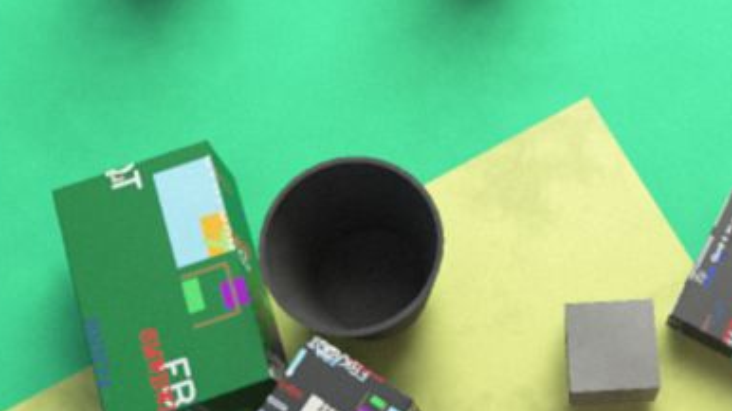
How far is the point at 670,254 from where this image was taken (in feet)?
2.316

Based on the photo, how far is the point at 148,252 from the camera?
67.8cm

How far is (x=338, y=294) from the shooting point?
0.721m

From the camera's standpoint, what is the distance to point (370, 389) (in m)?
0.607

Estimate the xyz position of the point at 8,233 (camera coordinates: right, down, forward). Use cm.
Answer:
(-19.8, 1.5, 76.3)

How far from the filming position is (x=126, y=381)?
0.659 metres

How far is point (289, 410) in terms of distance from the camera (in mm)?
610

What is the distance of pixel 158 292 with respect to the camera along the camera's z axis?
0.671 metres

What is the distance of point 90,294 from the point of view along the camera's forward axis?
675 millimetres

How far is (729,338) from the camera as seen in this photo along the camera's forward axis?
0.662 metres
